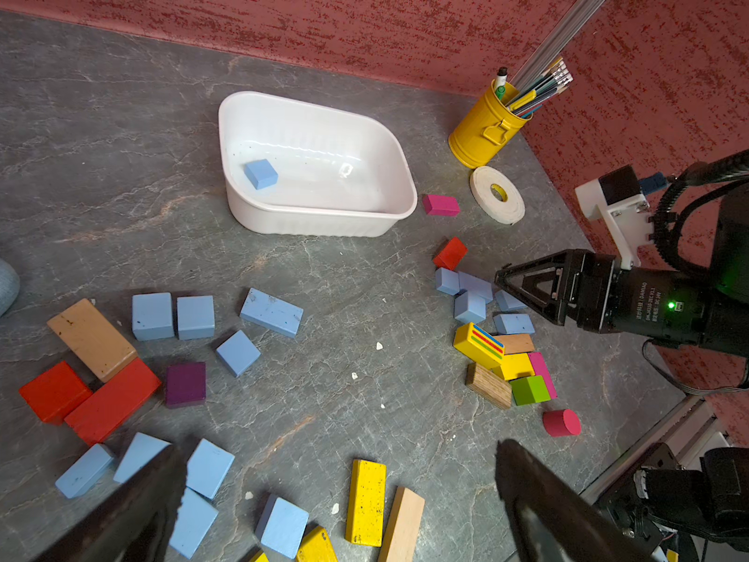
forward distance from the jaw tips along the tool axis to the white tub at pixel (346, 190): 15.9 inches
gripper advance to level with the blue cube at pixel (193, 307): 7.2 inches
jaw tip to the purple block at pixel (187, 377) distance: 8.3 inches
lateral gap from the fingertips to the wood block at pixel (80, 326): left 8.0 inches
